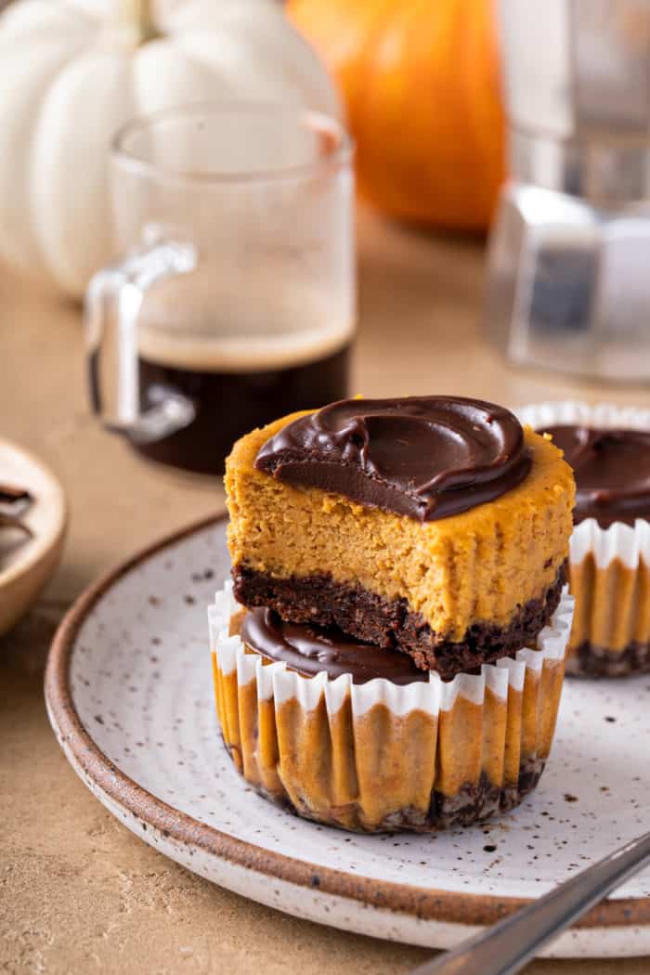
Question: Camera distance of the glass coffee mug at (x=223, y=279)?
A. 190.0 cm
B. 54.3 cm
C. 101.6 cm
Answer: B

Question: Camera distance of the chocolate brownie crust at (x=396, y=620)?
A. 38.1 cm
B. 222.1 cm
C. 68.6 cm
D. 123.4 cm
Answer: A

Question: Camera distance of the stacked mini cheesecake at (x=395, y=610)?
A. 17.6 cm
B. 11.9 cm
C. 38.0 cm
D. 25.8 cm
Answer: C

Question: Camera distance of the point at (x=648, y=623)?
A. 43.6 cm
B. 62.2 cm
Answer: A

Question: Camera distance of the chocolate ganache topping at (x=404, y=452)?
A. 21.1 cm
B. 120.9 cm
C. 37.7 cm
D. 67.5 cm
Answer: C

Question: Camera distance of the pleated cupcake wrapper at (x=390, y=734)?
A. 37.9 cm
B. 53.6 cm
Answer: A

